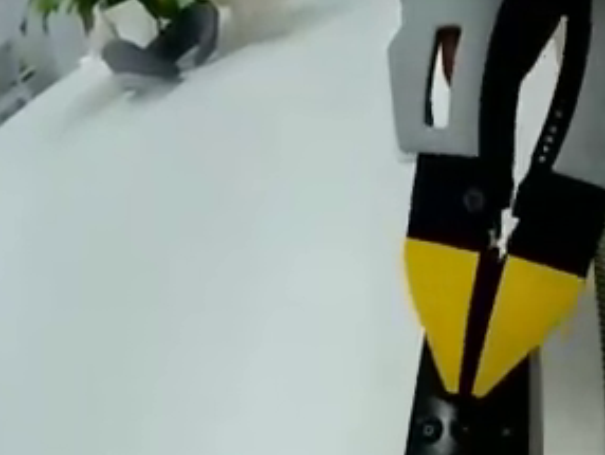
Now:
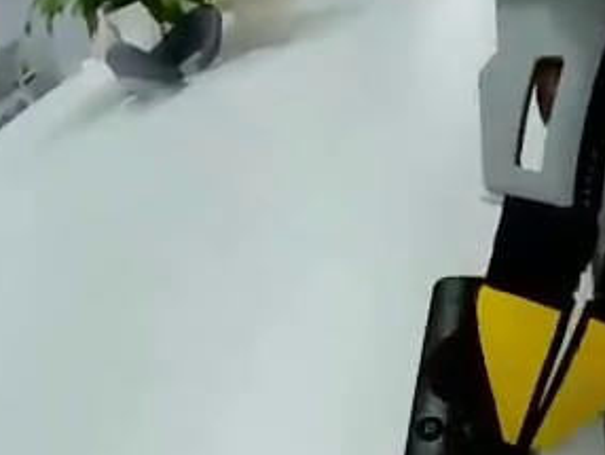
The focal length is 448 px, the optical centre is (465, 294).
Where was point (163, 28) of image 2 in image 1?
[160, 24]
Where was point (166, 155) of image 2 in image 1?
[163, 152]
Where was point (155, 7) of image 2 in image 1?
[151, 3]
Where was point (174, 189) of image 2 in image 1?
[172, 186]
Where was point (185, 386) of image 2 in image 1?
[184, 386]
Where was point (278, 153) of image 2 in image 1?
[276, 148]
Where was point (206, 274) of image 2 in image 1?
[204, 271]
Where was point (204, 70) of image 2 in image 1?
[201, 65]
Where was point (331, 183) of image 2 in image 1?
[329, 177]
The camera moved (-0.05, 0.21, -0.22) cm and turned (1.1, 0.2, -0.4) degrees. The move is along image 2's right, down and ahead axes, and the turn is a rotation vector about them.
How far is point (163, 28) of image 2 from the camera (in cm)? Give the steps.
Match in image 1: (160, 24)
Lens distortion: too large to triangulate
Estimated depth: about 43.3 cm
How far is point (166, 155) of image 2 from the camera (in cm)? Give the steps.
Match in image 1: (163, 152)
Lens distortion: too large to triangulate
Estimated depth: about 30.2 cm
